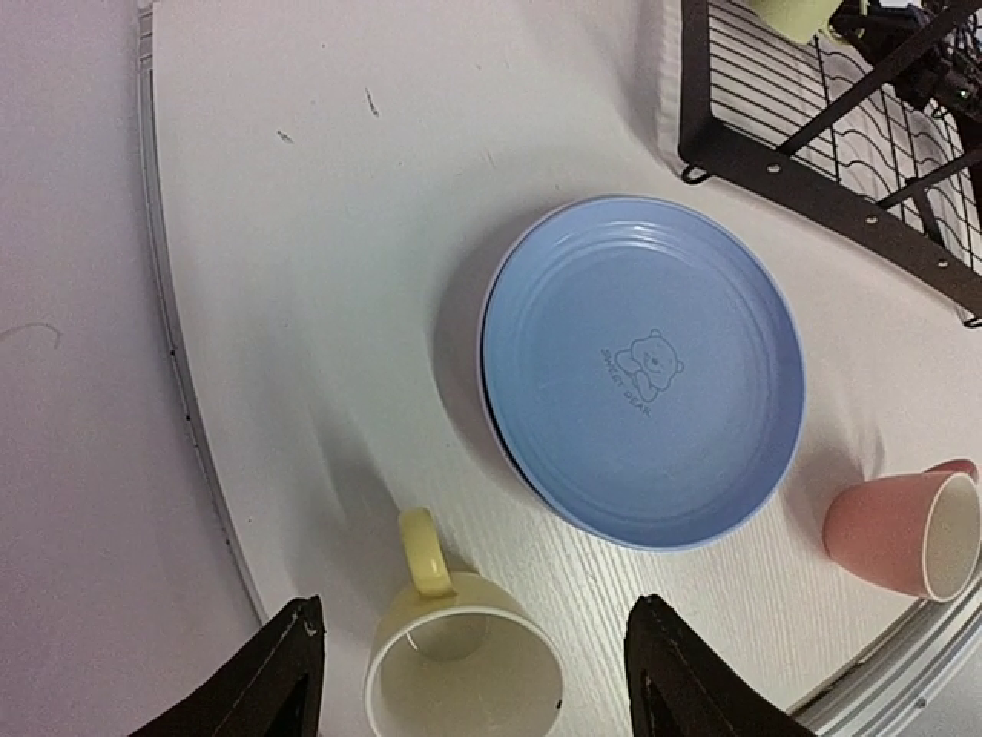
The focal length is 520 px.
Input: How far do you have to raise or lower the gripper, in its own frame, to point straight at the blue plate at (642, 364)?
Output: 3.9 centimetres down
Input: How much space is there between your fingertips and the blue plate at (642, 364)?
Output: 22.5 centimetres
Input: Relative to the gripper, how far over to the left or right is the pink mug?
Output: 26.0 centimetres right
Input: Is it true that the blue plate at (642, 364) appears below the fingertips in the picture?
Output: no
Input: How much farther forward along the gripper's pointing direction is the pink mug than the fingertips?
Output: 10.3 centimetres
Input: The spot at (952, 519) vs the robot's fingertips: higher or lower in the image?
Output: higher
